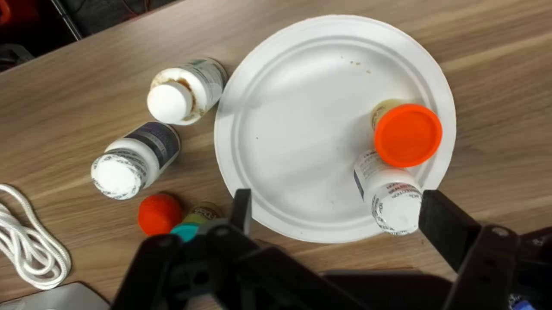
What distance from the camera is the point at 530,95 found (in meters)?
0.282

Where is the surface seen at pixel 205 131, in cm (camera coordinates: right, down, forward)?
(-7.1, -2.5, 31.7)

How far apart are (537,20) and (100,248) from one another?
498 millimetres

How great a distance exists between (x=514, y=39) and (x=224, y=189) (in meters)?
0.298

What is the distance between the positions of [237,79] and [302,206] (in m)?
0.149

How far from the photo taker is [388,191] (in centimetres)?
23.9

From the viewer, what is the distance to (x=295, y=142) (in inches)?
12.34

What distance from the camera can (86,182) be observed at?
0.349 m

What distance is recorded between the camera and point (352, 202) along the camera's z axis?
333 mm

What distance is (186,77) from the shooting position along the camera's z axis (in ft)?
0.725

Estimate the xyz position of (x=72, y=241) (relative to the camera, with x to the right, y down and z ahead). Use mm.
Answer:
(-248, 102, 382)

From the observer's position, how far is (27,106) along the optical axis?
31.9 centimetres

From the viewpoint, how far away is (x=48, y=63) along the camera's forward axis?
0.301m

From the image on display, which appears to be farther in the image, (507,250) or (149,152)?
(149,152)

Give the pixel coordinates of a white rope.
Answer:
(32, 245)

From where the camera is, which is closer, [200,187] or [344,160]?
[344,160]

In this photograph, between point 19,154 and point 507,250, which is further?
point 19,154

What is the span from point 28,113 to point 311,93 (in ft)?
0.943
